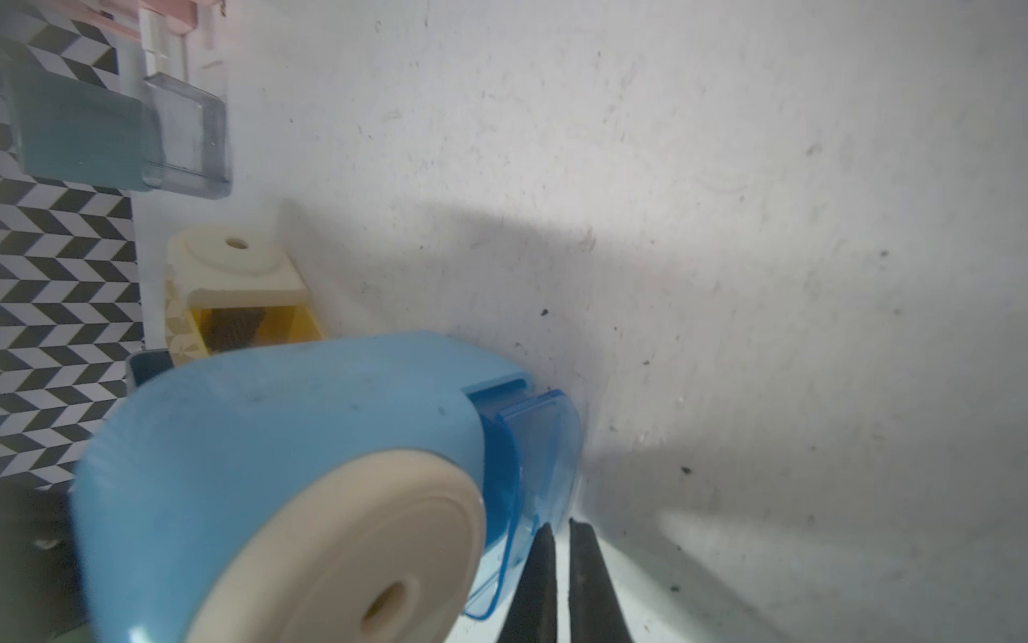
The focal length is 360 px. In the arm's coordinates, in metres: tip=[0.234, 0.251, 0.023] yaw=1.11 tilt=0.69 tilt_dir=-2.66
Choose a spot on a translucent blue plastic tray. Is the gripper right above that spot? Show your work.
Translucent blue plastic tray: at (543, 445)
Where the gripper would land: (567, 516)
Offset right in the image: about -0.003 m
Offset up in the image: about 0.022 m
Image right, in the arm's axes = (cos(yaw), sin(yaw)) = (cos(1.11), sin(1.11)) = (0.445, 0.896)
Image up, in the arm's axes = (-sin(yaw), cos(yaw)) = (-0.896, 0.445)
Move = offset right * image right + offset up * image up = -0.003 * (0.445, 0.896) + 0.022 * (-0.896, 0.445) = (-0.021, 0.007) m
New position = tip + move = (0.234, 0.251) + (-0.021, 0.007) = (0.213, 0.258) m
Distance to move = sqrt((-0.021)^2 + 0.007^2) = 0.022 m
Lined up (within 0.02 m)? 0.022 >= 0.02, so no
